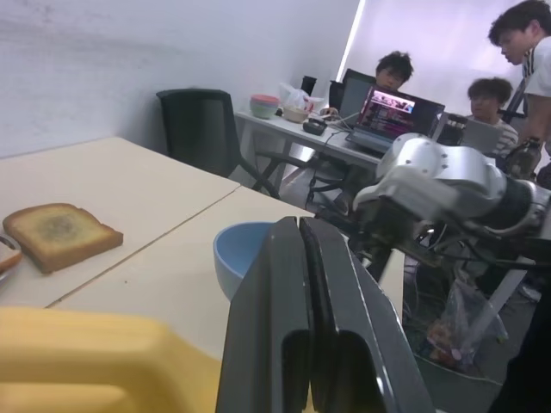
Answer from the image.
> Of the two, pixel [243, 298] and pixel [226, 106], which is closest to the camera?
Pixel [243, 298]
> How far is pixel [25, 295] from me, looking through this camera?
About 36.5cm
> What is the distance between the camera and pixel [34, 239]?
About 41.8cm
> what depth is pixel [124, 93] at
About 84.7cm
> Let me know the depth of pixel [361, 221].
About 32.2cm
